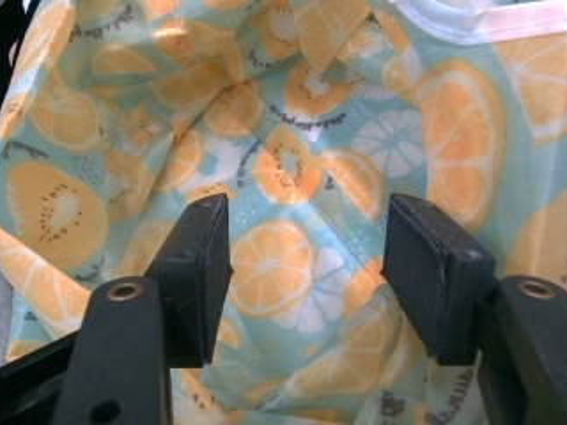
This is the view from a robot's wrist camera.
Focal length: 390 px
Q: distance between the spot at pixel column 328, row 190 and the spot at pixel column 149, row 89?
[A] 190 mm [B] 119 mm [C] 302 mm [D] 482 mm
B
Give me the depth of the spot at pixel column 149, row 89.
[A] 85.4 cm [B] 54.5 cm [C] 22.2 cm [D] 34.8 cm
C
